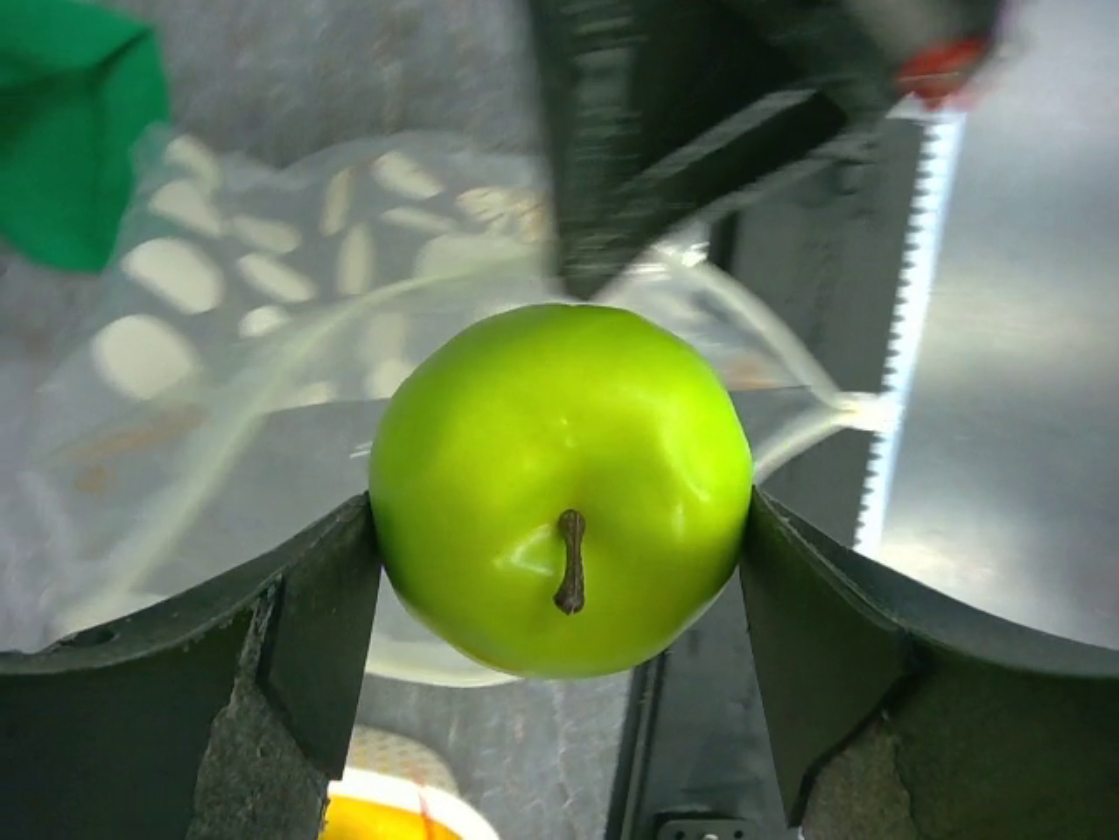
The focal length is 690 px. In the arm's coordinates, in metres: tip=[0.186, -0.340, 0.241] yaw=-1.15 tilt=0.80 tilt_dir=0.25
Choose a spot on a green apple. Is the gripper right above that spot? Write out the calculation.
Green apple: pixel (562, 468)
Going straight down, the gripper lands at: (561, 508)
Error right in the image: about -0.005 m
Error up in the image: about 0.013 m
Image right, in the arm's axes = (cos(yaw), sin(yaw)) = (cos(-1.15), sin(-1.15)) = (0.408, -0.913)
Image up, in the arm's axes = (-sin(yaw), cos(yaw)) = (0.913, 0.408)
Move = error right * image right + error up * image up = -0.005 * (0.408, -0.913) + 0.013 * (0.913, 0.408) = (0.010, 0.010) m
New position = tip + move = (0.186, -0.340) + (0.010, 0.010) = (0.196, -0.330) m
Distance to move = sqrt(0.010^2 + 0.010^2) = 0.014 m
Lined up (within 0.02 m)? 0.014 < 0.02, so yes
